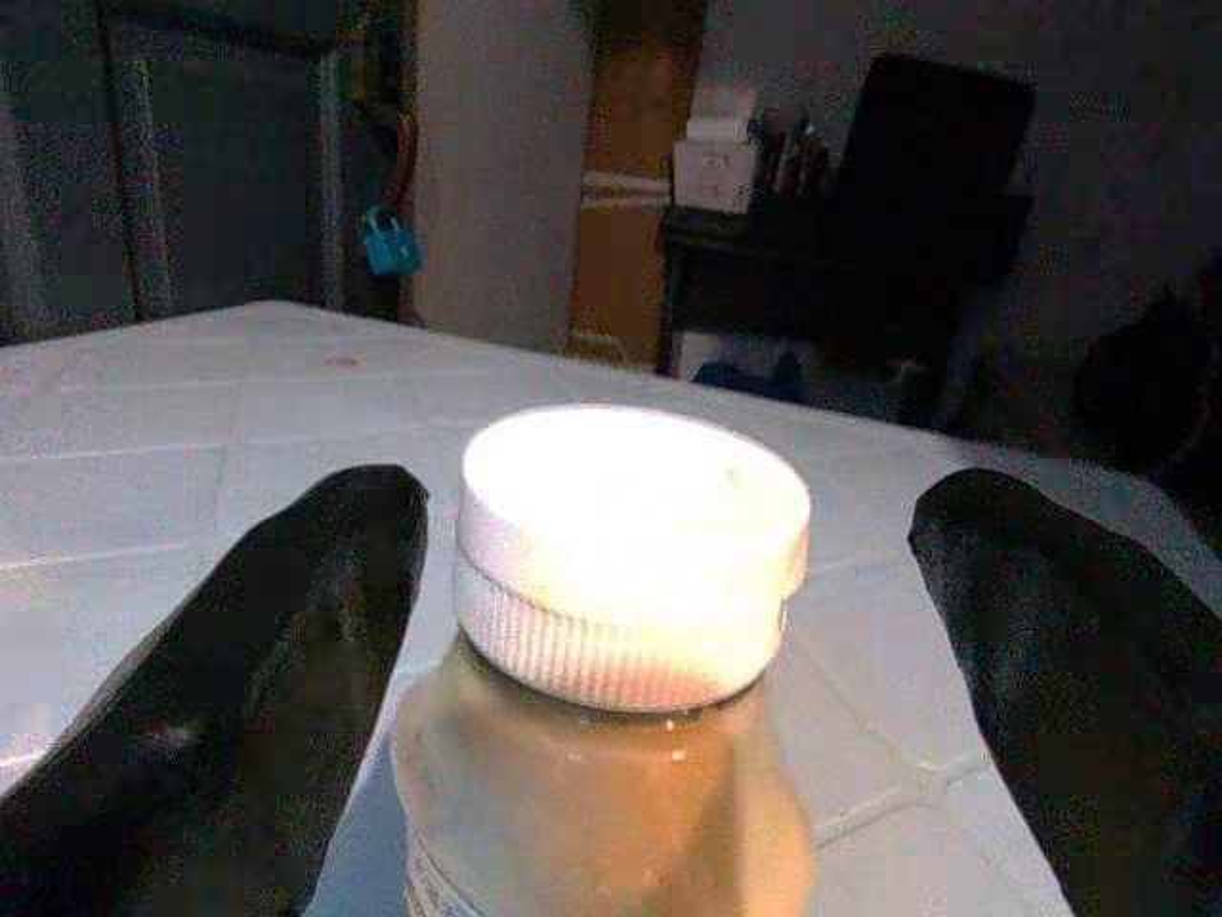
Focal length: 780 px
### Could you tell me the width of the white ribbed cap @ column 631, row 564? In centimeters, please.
around 4 cm

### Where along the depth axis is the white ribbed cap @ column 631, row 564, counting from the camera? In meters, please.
around 0.08 m

